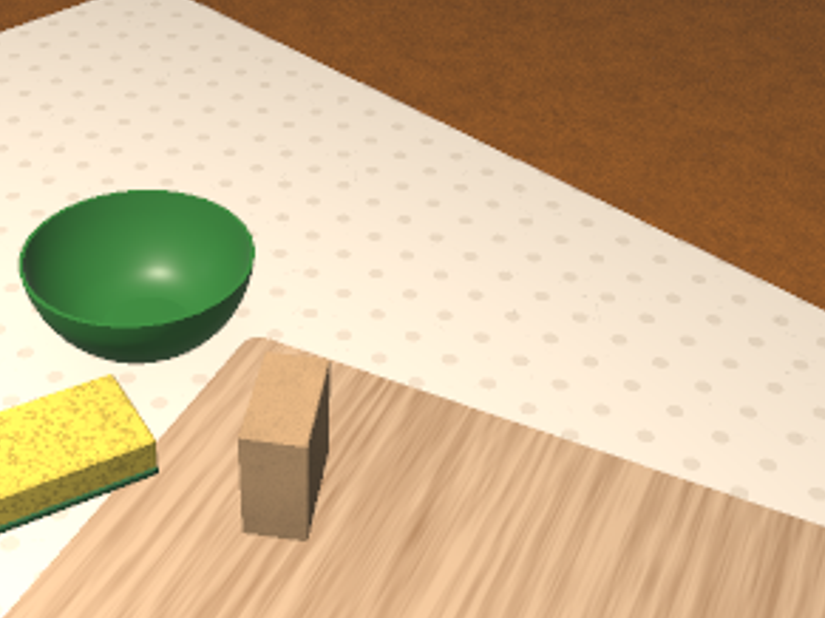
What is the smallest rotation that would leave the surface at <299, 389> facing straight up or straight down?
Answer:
roughly 0 degrees
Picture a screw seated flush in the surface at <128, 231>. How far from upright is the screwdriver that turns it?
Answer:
roughly 65 degrees
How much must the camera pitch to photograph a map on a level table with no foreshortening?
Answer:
roughly 52 degrees
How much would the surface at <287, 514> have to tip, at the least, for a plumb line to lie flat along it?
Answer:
roughly 0 degrees
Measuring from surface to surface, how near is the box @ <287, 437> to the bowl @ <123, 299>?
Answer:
roughly 0.069 metres
